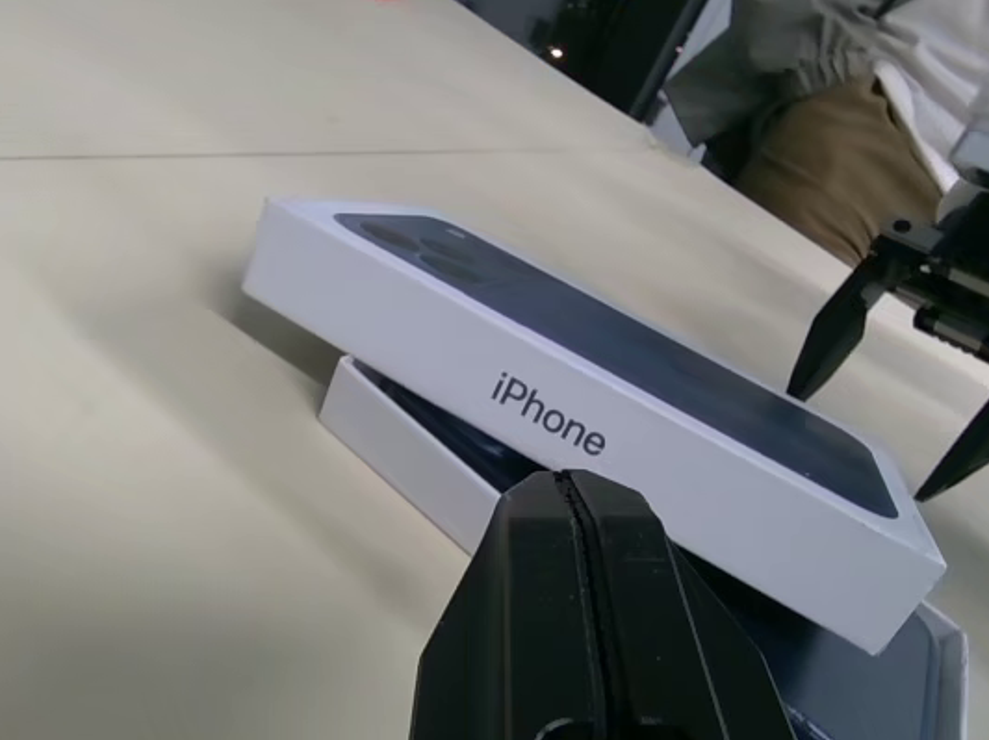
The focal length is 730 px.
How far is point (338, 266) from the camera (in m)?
0.187
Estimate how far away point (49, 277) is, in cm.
20.7
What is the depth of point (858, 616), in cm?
16.3
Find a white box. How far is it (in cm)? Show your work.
Location: (813, 520)
Endpoints: (265, 207), (933, 583)
Apparent size = √((933 - 265)² + (583 - 207)²) = 767 px
True size ≈ 18.4 cm
Distance = focal length × true size / apparent size = 730 × 18.4 / 767 = 17.5 cm
